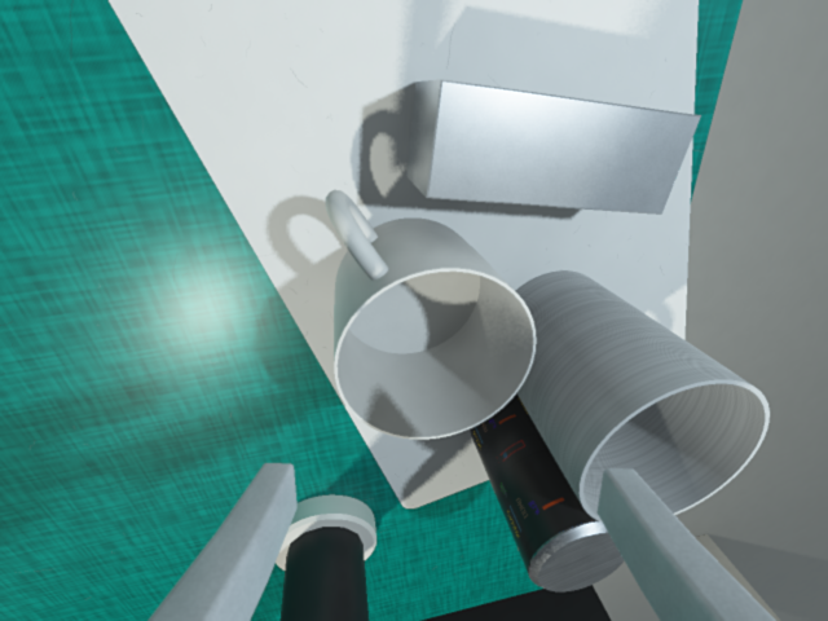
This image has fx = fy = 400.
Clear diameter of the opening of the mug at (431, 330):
97 millimetres
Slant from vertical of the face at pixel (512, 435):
0 degrees
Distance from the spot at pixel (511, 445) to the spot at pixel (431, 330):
99 millimetres
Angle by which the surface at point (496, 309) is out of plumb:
1 degree
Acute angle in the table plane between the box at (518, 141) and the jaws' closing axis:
6 degrees
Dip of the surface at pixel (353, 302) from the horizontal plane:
90 degrees
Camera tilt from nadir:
31 degrees
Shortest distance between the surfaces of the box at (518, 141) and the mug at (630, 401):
53 millimetres
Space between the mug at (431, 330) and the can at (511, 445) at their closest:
71 millimetres
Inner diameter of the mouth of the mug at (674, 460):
94 millimetres
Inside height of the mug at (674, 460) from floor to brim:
121 millimetres
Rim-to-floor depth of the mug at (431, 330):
78 millimetres
